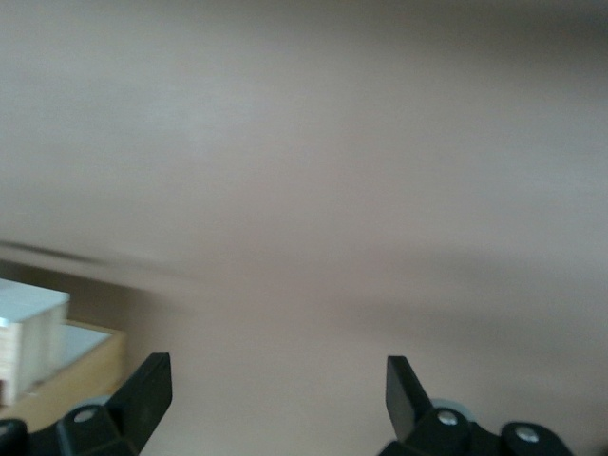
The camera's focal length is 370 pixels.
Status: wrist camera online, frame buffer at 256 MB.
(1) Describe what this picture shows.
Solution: Two black gripper fingers reach in from the bottom edge in front of a plain, pale greyish surface, with a white and light wood boxy object partly visible at the lower left.
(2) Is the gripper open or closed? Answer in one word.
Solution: Open
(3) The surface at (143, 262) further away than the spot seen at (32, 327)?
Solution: yes
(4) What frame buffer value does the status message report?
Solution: The status message reports a frame buffer of 256 MB.
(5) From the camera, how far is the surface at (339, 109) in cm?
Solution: 46.6
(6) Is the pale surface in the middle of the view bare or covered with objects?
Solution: The pale surface in the middle of the view is bare.
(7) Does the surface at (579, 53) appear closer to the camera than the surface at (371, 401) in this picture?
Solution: yes
